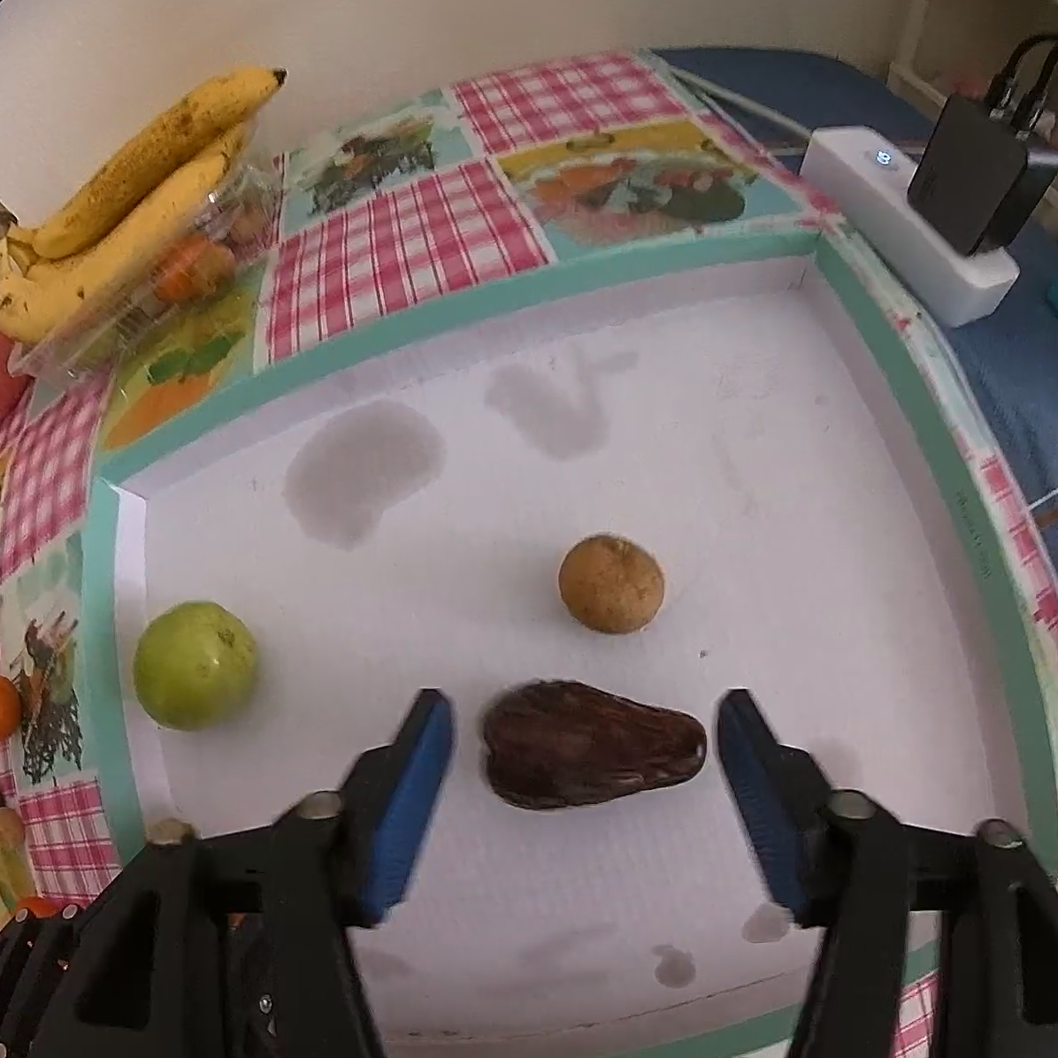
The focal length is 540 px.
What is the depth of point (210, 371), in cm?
19.1
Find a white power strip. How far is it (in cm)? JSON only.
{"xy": [906, 224], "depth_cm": 16.7}
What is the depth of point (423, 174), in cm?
22.6
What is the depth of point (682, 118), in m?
0.225
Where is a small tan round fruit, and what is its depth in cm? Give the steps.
Position in the image: (610, 584)
Edge pixels: (565, 555), (655, 615)
Apparent size = sqrt((655 - 565)^2 + (615 - 555)^2) = 108 px
Actual size: about 2.7 cm
Depth = focal length * actual size / apparent size = 540 * 2.7 / 108 = 13.5 cm
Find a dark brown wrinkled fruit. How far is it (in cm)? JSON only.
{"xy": [594, 755], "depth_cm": 11.5}
